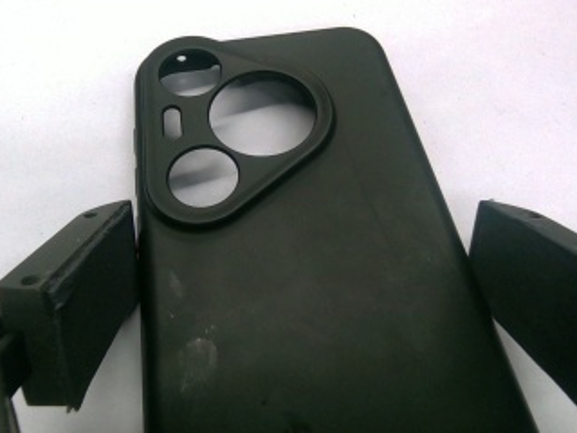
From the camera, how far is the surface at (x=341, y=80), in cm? 11.6 centimetres
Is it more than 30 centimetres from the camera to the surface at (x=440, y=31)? no
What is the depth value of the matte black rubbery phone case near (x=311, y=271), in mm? 90 millimetres
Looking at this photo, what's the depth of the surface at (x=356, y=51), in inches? 4.8 inches
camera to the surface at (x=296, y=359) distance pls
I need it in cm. 8.1 centimetres
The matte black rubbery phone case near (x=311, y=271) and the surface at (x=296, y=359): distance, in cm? 2.0 centimetres
